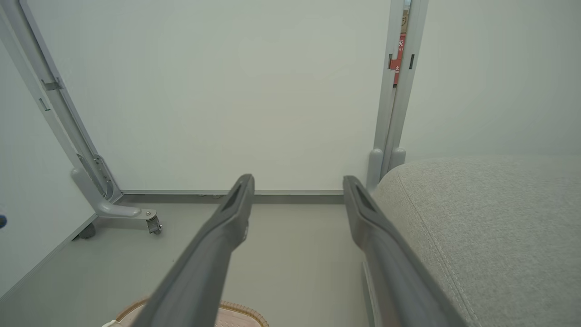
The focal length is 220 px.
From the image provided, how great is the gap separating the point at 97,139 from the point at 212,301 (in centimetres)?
95.3

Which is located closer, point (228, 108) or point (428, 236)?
point (428, 236)

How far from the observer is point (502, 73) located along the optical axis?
547mm

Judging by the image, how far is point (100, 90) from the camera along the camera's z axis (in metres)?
0.662

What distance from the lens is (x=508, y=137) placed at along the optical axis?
2.059ft

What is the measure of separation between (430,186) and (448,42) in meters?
0.418

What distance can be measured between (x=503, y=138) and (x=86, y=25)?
4.004 feet

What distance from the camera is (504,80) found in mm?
554

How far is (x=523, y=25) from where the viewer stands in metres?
0.490

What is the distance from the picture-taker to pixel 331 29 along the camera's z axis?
21.34 inches

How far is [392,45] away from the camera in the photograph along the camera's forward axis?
21.66 inches

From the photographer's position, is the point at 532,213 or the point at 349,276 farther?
the point at 349,276

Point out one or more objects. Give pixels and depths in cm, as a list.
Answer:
- seat (490,227): 25.3 cm

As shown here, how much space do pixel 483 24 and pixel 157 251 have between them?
108.7 centimetres

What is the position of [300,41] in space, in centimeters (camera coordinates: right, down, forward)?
(2.7, -30.7, 56.1)

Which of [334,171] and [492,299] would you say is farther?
[334,171]

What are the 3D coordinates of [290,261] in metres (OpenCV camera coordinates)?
(0.002, 0.282, 0.633)

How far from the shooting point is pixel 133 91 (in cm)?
65.7
